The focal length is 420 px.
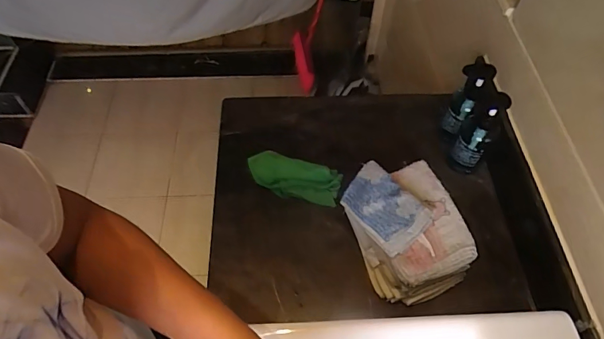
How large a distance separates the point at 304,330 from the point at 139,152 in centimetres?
139.2

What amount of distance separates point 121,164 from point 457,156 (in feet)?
4.516

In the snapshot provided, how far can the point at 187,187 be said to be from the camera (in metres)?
1.534

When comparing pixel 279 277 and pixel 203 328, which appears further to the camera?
pixel 279 277

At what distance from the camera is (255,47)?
6.107 feet

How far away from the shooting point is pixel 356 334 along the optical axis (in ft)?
1.630

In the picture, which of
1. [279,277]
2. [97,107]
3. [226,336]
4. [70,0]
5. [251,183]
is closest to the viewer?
[226,336]

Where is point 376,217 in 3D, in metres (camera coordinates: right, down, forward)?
(0.108, 0.070, 0.601)

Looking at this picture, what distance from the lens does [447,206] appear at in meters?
0.610

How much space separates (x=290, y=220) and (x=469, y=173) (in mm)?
337

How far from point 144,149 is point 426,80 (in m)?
1.172

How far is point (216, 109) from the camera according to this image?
1.731 metres

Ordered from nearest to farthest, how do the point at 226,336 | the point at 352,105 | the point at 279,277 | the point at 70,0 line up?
the point at 226,336, the point at 279,277, the point at 352,105, the point at 70,0

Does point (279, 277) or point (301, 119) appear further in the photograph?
point (301, 119)

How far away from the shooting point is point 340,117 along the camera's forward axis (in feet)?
2.720

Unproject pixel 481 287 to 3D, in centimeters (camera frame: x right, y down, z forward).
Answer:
(30.5, 20.1, 70.8)

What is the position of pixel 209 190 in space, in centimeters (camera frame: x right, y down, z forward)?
(-33.4, 7.8, 150.1)

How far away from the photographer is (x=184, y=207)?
153.2cm

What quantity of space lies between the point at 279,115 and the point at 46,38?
126.2cm

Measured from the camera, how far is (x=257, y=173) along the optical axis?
0.725 metres

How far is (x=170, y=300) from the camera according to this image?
14.87 inches

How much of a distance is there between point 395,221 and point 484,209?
0.729 feet

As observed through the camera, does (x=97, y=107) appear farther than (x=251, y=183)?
Yes
